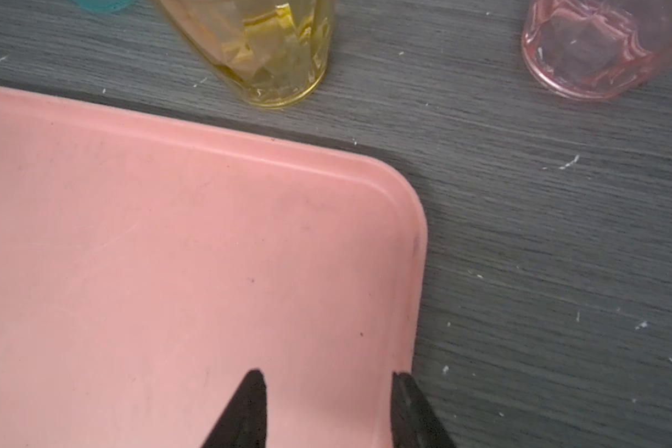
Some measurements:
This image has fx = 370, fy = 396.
> which way to nudge the arm for the salmon-pink tray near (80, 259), left or right
left
> the depth at the salmon-pink tray?
18.6cm
